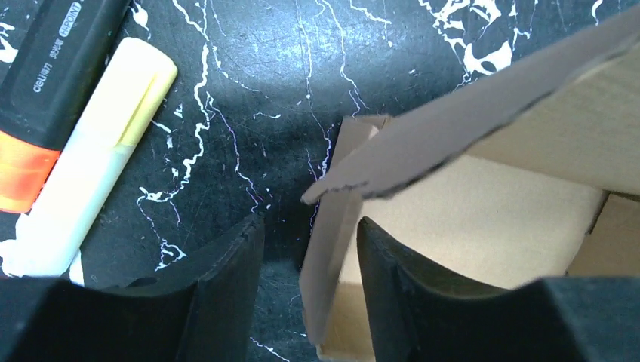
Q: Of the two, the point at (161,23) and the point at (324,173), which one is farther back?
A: Probably the point at (324,173).
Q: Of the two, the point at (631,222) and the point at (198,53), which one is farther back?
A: Probably the point at (631,222).
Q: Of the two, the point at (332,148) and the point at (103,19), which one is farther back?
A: Probably the point at (332,148).
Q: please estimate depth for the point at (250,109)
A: Estimated at 15.6 centimeters.
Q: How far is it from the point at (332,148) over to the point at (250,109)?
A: Around 4.5 centimeters.
